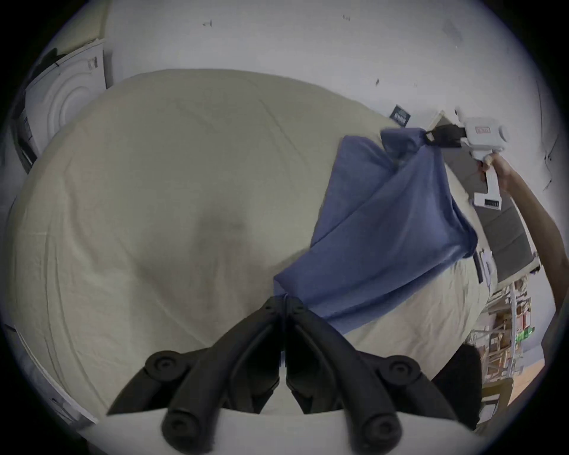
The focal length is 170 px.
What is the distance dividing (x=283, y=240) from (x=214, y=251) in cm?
7.2

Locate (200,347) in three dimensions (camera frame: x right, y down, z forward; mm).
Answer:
(-72, 102, 108)

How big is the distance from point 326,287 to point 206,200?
0.527 feet

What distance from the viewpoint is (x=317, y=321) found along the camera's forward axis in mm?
78

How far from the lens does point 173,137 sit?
0.21 metres

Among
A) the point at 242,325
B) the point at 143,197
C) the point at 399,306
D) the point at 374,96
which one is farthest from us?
the point at 374,96

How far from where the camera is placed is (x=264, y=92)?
1.260 feet

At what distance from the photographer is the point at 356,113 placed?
528 mm

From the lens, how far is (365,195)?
240mm

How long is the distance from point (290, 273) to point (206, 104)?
38.5 centimetres

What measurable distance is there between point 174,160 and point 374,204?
0.29 metres

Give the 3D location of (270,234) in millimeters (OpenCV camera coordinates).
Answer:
(-16, 6, 176)

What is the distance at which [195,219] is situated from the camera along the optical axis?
15.9cm

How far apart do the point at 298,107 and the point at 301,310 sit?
46.4cm

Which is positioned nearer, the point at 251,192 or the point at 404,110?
the point at 251,192

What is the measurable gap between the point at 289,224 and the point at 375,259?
0.12 metres

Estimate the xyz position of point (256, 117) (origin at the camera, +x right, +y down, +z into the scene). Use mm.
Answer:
(-57, -223, 287)

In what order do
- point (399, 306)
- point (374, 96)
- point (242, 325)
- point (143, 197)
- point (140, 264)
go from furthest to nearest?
point (374, 96) → point (399, 306) → point (143, 197) → point (140, 264) → point (242, 325)

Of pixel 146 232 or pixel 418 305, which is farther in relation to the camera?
pixel 418 305

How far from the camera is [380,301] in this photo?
172 millimetres

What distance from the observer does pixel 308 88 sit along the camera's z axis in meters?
0.56

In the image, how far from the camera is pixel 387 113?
81.0cm
